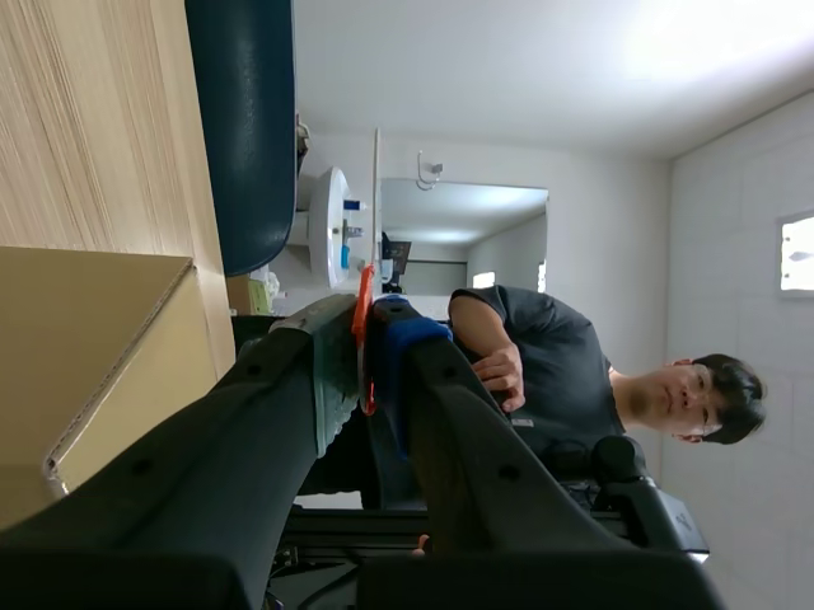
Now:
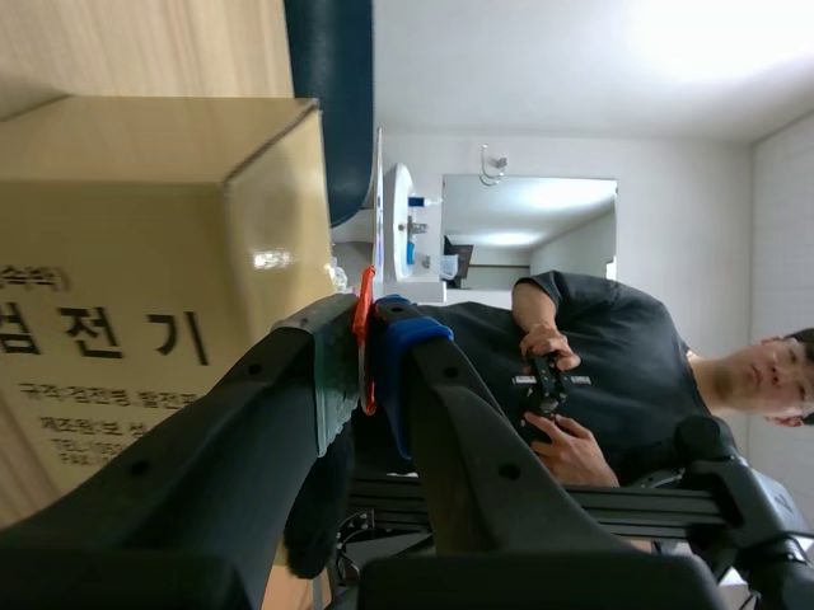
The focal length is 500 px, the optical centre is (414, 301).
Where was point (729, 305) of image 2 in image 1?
[648, 311]
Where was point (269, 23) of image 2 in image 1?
[172, 81]
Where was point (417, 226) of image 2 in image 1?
[352, 230]
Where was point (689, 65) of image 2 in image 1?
[615, 86]
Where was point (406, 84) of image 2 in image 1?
[341, 87]
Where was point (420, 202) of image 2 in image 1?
[355, 206]
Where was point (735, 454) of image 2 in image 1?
[644, 474]
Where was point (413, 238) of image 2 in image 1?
[349, 242]
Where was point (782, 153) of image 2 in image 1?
[696, 170]
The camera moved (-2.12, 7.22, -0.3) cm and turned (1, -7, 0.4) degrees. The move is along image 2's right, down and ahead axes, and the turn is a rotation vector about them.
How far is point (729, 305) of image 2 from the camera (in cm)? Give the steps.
Same point in image 1: (648, 311)
Lens distortion: small
Corrected for the turn = (648, 311) rotated by (-1, 7, -0.4) degrees = (728, 319)
Shift in y = 319 - 305 = 14 px
Pixels from centre = 319 - 301 = 18 px
Depth = (focal length · move down - pixels from centre · move ahead) / shift = (500 · 7.22 - 18 · (-0.3)) / 14 = (3610 - (-5.4)) / 14 = 3615.4 / 14 = 258.2 cm
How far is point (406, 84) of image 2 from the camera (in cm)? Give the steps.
Same point in image 1: (341, 87)
Lens distortion: small
Corrected for the turn = (341, 87) rotated by (-1, 7, -0.4) degrees = (401, 100)
Shift in y = 100 - 84 = 16 px
Pixels from centre = 100 - 301 = -201 px
Depth = (focal length · move down - pixels from centre · move ahead) / shift = (500 · 7.22 - (-201) · (-0.3)) / 16 = (3610 - 60.3) / 16 = 3549.7 / 16 = 221.9 cm
